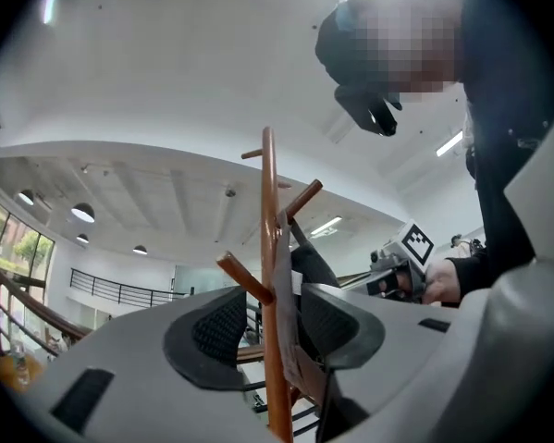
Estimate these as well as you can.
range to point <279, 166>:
3.5 ft.
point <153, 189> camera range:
9.0 ft.
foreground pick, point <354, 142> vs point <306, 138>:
Point <306, 138>.
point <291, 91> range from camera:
4.5 ft.
